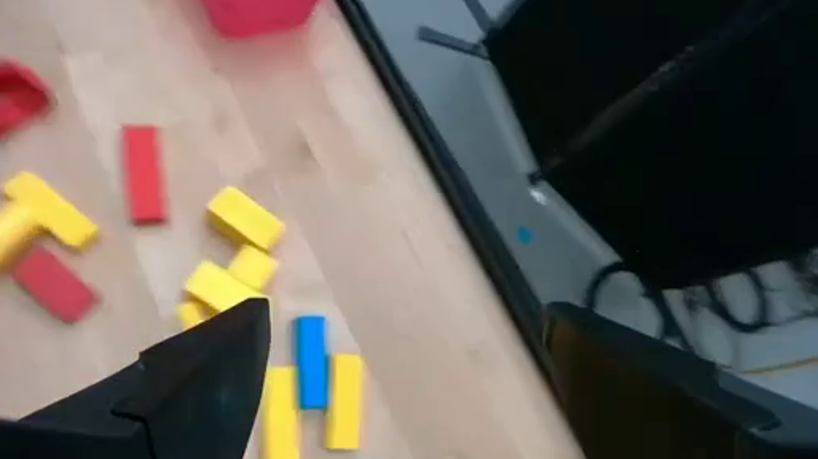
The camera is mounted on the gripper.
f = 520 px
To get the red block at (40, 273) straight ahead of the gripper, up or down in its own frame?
down
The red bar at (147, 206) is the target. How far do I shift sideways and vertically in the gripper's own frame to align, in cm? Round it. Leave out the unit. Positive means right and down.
[-20, 8]
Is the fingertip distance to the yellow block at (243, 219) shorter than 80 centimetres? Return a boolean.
true
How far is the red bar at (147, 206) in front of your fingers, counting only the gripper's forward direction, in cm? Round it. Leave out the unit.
32
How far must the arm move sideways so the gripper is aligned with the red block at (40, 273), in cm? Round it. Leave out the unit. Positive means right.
-26
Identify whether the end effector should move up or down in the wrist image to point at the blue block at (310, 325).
down
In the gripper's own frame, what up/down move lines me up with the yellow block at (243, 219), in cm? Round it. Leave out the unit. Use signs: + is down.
9
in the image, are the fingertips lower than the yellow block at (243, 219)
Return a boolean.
true
